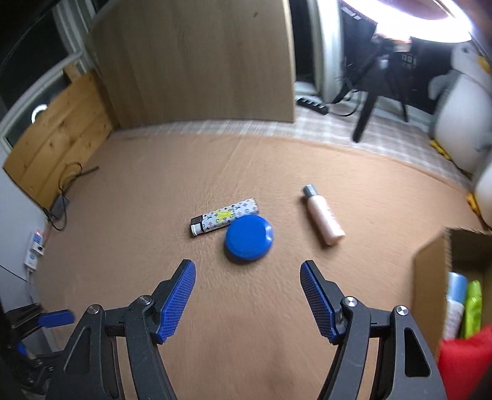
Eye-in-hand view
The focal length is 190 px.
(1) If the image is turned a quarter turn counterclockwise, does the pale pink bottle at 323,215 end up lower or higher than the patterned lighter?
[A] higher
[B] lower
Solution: A
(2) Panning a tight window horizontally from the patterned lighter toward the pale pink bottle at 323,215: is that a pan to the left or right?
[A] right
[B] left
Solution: A
